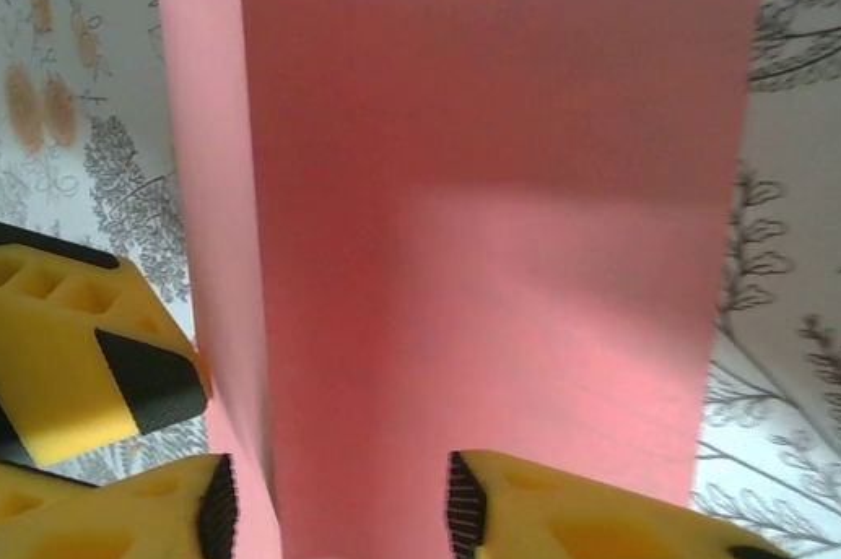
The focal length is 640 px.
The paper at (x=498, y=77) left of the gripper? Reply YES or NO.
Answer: NO.
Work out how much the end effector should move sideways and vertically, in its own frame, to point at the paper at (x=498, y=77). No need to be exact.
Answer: 3 centimeters to the right, 5 centimeters up.
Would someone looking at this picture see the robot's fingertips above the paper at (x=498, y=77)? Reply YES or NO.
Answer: NO.
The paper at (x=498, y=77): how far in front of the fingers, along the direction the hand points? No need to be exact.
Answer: ~5 centimeters.
